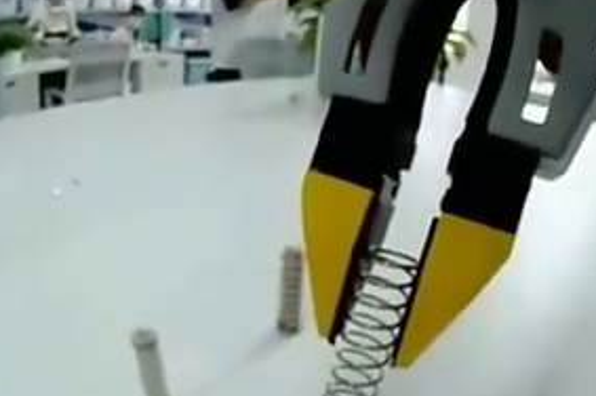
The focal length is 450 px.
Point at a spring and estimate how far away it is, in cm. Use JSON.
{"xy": [363, 350], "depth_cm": 12.3}
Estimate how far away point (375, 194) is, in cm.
11.8
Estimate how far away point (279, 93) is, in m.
1.231
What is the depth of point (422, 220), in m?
0.478
